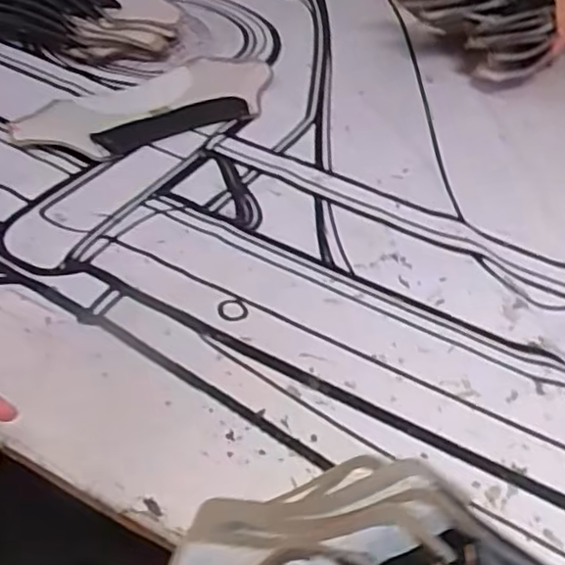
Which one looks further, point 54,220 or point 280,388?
point 54,220

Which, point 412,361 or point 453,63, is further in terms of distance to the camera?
point 453,63

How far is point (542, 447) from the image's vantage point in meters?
0.60

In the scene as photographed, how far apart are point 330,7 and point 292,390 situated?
115.6 cm

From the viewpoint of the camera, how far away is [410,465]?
29.9 cm

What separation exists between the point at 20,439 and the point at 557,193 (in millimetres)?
727

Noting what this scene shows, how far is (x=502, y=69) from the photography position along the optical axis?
1170 millimetres

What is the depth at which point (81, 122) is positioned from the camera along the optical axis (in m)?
0.91

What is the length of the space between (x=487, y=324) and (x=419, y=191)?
0.24 metres

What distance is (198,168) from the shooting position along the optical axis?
90.2cm

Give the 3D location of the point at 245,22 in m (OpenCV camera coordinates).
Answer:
(-0.070, -0.502, 1.333)

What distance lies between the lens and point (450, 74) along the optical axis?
1221 millimetres

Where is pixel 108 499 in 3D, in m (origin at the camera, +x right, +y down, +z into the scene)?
(-0.134, 0.168, 0.533)

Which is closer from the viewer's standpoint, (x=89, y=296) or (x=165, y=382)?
(x=165, y=382)

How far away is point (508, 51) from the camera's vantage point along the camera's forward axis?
1146 millimetres

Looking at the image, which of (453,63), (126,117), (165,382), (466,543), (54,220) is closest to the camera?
(466,543)

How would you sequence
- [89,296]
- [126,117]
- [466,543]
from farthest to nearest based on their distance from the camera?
[126,117], [89,296], [466,543]

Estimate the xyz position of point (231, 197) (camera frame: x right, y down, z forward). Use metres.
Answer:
(-0.062, -0.105, 0.849)

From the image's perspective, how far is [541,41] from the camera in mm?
1132

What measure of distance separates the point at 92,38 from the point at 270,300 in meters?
0.58

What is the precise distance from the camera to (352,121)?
101.8 centimetres

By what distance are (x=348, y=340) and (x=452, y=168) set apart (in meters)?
0.41

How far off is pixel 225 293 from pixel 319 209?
20.7 centimetres
